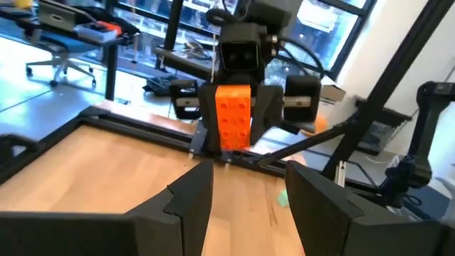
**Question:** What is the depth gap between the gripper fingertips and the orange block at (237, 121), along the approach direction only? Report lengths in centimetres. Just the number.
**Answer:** 13

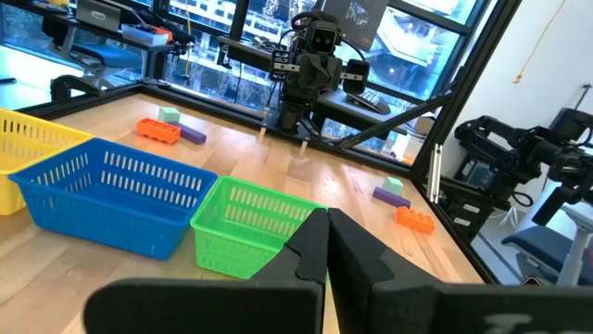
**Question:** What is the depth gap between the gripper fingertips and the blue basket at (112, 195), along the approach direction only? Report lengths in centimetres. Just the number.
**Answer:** 23

